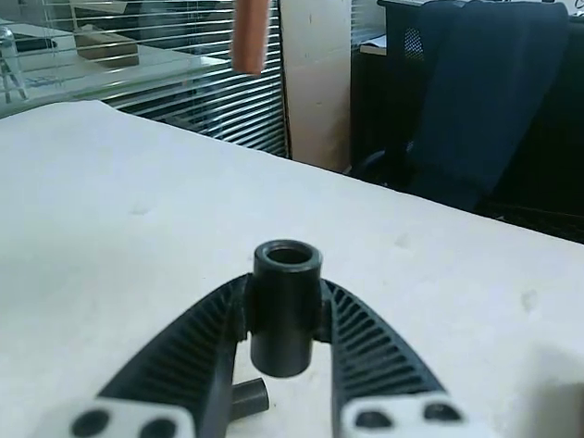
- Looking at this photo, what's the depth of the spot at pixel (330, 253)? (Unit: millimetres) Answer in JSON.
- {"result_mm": 367}
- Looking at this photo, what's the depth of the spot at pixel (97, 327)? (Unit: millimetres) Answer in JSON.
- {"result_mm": 288}
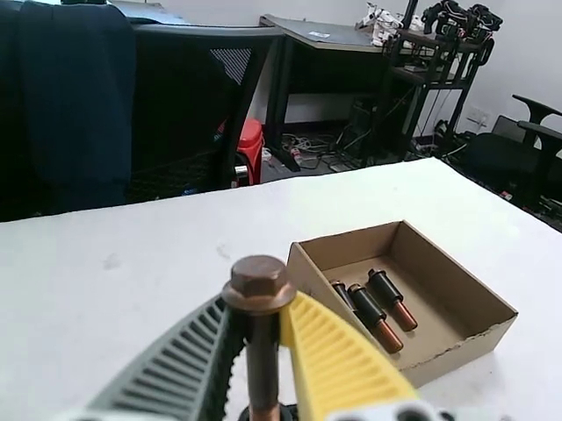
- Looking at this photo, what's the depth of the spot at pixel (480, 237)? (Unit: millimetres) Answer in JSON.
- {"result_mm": 536}
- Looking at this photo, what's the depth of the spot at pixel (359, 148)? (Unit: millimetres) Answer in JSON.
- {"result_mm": 2370}
